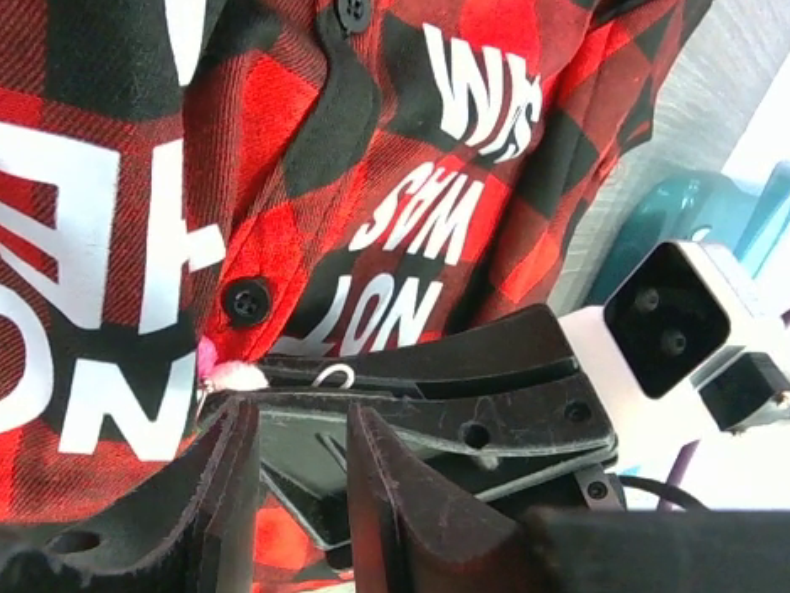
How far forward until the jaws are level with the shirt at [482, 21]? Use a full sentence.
The forward distance from the fingertips along the tool axis to the shirt at [482, 21] is 136 mm.
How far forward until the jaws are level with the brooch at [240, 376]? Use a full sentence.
The forward distance from the fingertips along the tool axis to the brooch at [240, 376] is 19 mm.
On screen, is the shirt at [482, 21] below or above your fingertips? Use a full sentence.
The shirt at [482, 21] appears above the fingertips in the image.
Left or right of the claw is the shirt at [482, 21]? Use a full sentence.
With the gripper as reference, the shirt at [482, 21] sits to the right.
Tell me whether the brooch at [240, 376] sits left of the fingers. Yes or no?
yes
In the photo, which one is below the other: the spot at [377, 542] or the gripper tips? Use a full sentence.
In the photo, the spot at [377, 542] is below the gripper tips.
